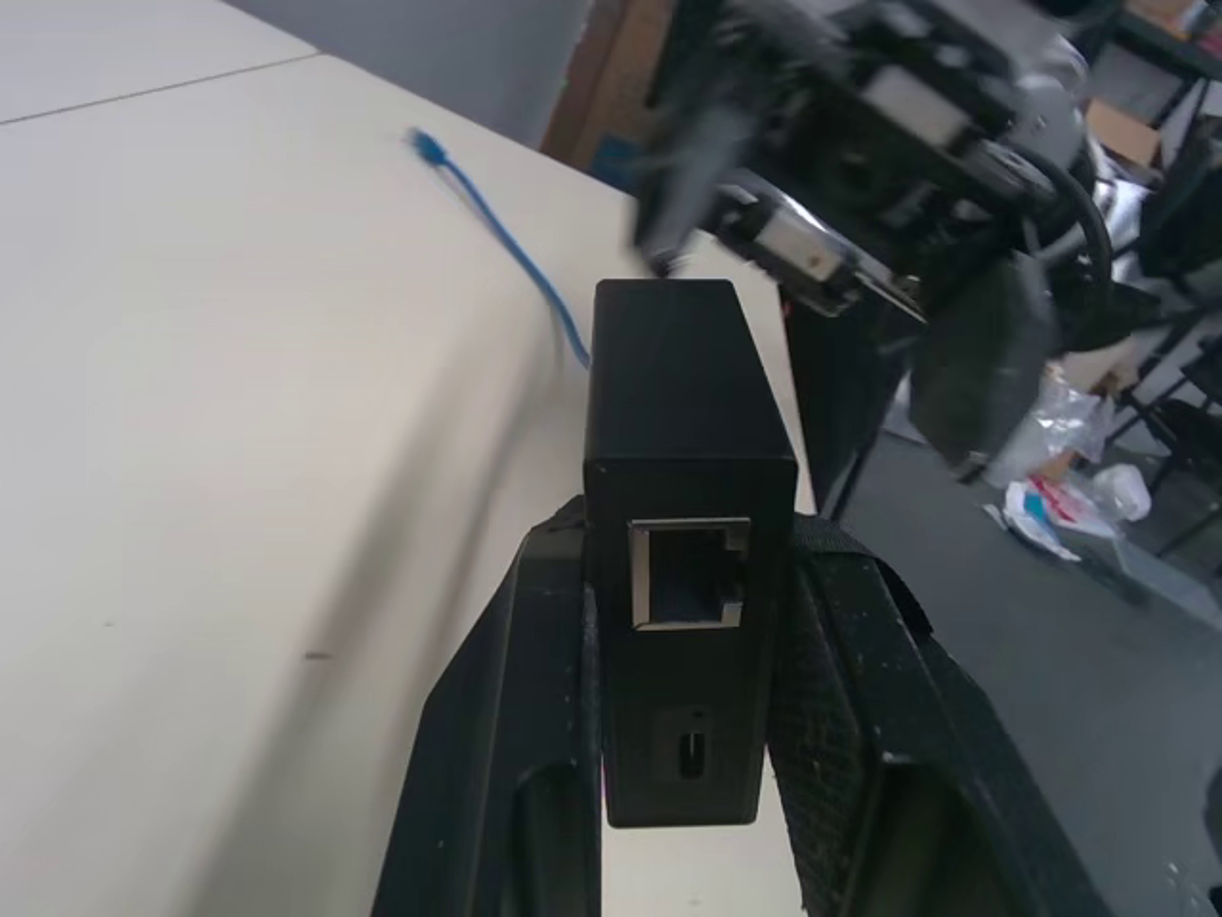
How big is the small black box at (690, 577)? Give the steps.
True span ~ 7.6 cm
Opposite edges: (690, 281), (690, 824)
Span in the image = 824 - 281 = 543 px
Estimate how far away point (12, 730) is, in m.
0.159
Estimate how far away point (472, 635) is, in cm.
7.2
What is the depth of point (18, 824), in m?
0.147
